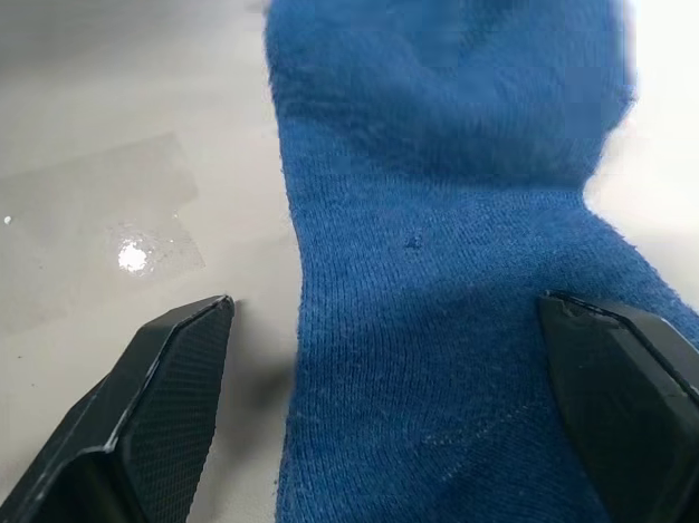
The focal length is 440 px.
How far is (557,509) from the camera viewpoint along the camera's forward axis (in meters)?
0.08

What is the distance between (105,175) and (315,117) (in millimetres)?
65

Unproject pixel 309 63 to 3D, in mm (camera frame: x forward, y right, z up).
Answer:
(121, -11, 55)

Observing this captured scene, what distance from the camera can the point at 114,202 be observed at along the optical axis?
12.2 cm

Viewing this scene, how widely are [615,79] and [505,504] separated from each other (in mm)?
114

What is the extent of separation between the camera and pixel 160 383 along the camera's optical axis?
65 mm

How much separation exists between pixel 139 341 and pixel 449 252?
65 mm

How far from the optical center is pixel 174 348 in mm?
71

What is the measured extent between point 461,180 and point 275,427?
0.07 m

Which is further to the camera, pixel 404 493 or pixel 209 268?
pixel 209 268

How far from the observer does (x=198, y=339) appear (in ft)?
0.26

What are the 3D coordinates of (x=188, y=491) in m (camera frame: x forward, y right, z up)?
(0.074, -0.028, -0.040)

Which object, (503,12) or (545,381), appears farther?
(503,12)

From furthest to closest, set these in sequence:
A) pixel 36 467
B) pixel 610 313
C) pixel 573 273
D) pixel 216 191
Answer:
pixel 216 191 → pixel 573 273 → pixel 610 313 → pixel 36 467

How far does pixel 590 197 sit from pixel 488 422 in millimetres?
67

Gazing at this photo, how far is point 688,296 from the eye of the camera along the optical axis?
0.11 meters

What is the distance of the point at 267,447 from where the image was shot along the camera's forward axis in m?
0.09

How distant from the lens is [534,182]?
0.362 ft

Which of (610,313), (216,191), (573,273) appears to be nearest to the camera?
(610,313)

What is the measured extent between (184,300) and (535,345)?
81 mm

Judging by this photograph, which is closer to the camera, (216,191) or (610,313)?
(610,313)

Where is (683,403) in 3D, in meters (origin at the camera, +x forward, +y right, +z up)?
(0.059, 0.045, -0.019)

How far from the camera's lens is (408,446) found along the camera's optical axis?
0.08m
